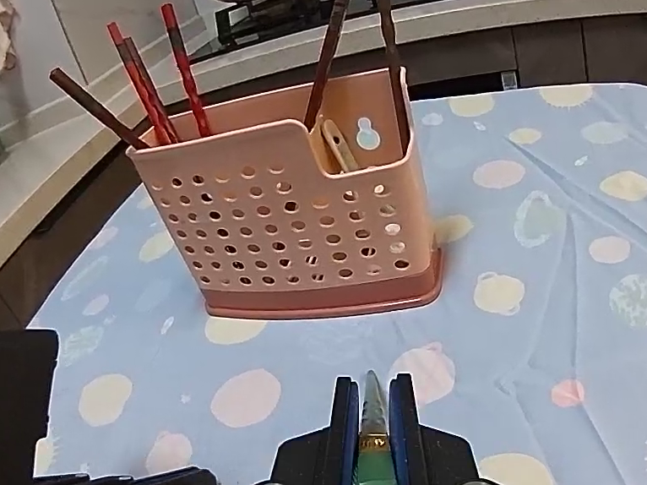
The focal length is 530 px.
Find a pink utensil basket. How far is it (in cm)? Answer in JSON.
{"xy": [276, 237], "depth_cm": 33.2}
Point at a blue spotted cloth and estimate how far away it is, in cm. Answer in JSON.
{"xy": [627, 347], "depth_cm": 27.8}
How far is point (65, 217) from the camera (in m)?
0.697
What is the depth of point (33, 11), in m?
0.806
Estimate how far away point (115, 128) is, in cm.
29.9
